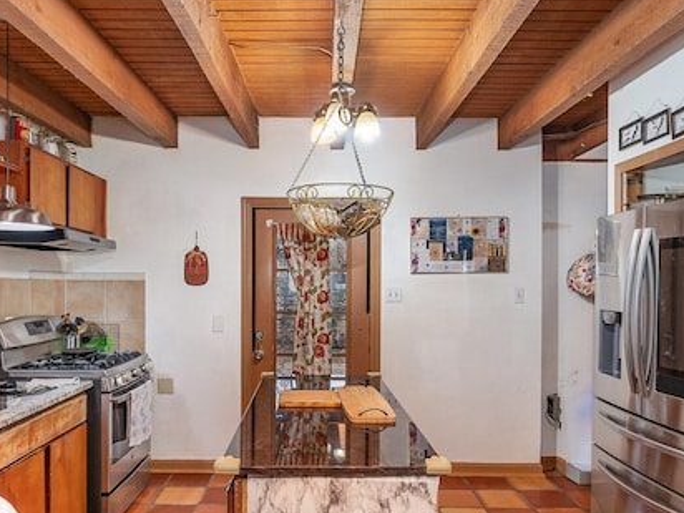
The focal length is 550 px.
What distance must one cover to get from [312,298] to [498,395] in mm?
1538

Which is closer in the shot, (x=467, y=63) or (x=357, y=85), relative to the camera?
(x=467, y=63)

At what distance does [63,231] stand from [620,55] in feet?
9.39

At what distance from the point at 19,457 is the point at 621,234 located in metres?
2.79

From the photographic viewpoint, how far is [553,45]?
288 centimetres

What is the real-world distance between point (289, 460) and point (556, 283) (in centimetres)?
302

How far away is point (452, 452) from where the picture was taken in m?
3.99

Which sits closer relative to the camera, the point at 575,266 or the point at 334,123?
the point at 334,123

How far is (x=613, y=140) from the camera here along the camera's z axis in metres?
2.89

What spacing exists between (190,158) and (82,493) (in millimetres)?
2343

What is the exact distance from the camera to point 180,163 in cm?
402

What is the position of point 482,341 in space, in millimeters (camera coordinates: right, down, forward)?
(1020, 624, 4041)

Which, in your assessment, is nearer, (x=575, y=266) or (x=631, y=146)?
(x=631, y=146)

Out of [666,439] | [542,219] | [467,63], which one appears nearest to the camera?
[666,439]

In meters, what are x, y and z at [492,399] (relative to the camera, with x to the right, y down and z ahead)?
(1.09, 1.05, 4.02)

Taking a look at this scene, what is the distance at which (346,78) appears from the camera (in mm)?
2939

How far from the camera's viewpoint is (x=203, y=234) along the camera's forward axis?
3994 mm

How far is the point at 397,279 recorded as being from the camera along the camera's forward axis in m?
4.04

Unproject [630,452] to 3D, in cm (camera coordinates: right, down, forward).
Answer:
(123, 84, 238)

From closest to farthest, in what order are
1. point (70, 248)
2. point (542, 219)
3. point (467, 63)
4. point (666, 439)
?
point (666, 439)
point (467, 63)
point (70, 248)
point (542, 219)

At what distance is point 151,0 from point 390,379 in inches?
112

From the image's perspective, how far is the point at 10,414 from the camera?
2.17 m

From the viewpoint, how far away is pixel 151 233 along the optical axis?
156 inches
